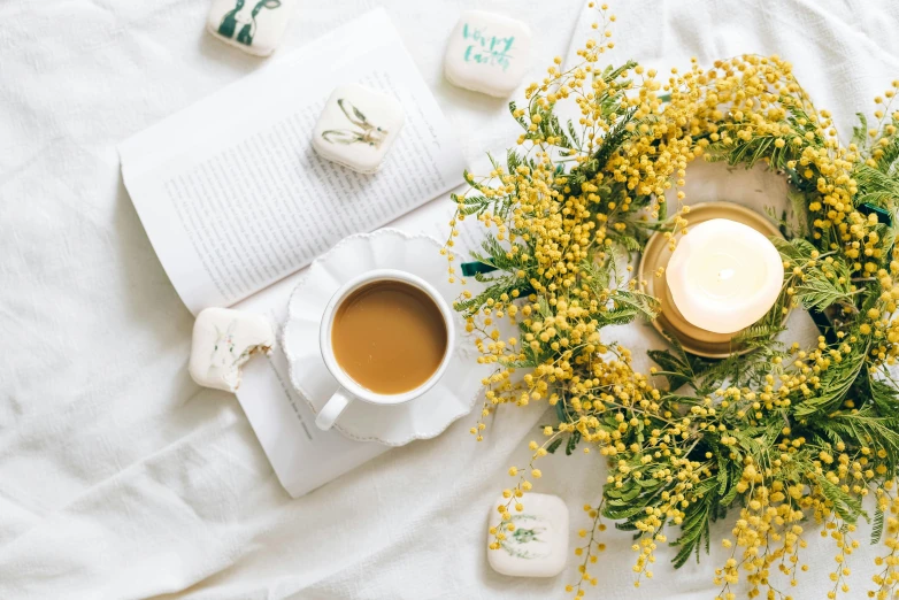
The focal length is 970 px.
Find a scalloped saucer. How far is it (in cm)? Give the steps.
Location: (321, 378)
Endpoints: (337, 245), (422, 438)
Size in pixels = √((422 - 337)² + (438 - 245)²) = 211 px
Physical size ≈ 15.1 cm
Depth = focal length · physical size / size in pixels = 970 · 15.1 / 211 = 69.4 cm
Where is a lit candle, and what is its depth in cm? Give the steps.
Location: (724, 276)
Endpoints: (668, 283), (783, 267)
Size in pixels = √((783 - 668)² + (283 - 267)²) = 116 px
Physical size ≈ 7.5 cm
Depth = focal length · physical size / size in pixels = 970 · 7.5 / 116 = 62.7 cm
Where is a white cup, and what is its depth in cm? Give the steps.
Location: (342, 375)
Endpoints: (321, 429), (421, 278)
Size in pixels = √((421 - 321)² + (429 - 278)²) = 181 px
Physical size ≈ 12.1 cm
Depth = focal length · physical size / size in pixels = 970 · 12.1 / 181 = 64.8 cm
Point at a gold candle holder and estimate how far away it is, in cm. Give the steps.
Location: (663, 294)
Endpoints: (681, 344), (714, 202)
Size in pixels = √((714 - 681)² + (344 - 202)²) = 146 px
Physical size ≈ 10.1 cm
Depth = focal length · physical size / size in pixels = 970 · 10.1 / 146 = 67.1 cm
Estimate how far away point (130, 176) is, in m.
0.718
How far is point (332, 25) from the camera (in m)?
0.737
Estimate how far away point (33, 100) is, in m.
0.733
